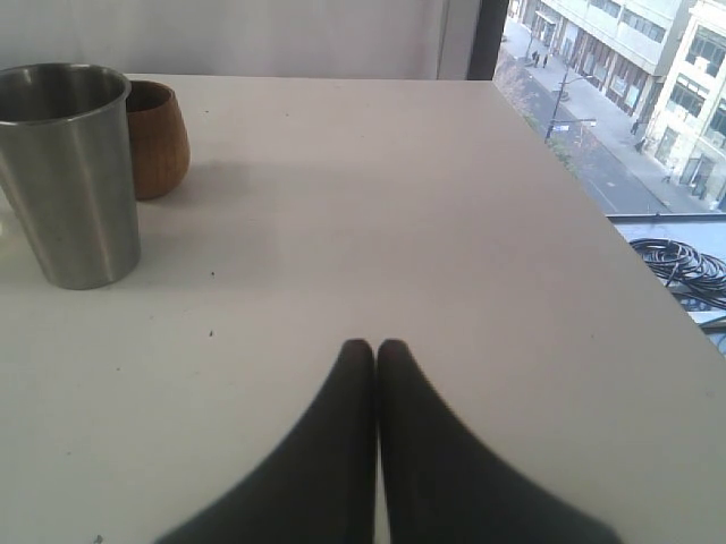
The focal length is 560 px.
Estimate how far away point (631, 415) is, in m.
0.338
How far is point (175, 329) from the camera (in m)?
0.367
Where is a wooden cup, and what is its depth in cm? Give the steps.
Location: (157, 133)
Endpoints: (153, 82), (165, 194)
Size in the image = √((165 - 153)² + (194 - 82)²) = 113 px
Real size ≈ 9.4 cm
Depth = focal length × real size / size in the image = 560 × 9.4 / 113 = 46.6 cm
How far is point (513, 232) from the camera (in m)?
0.497
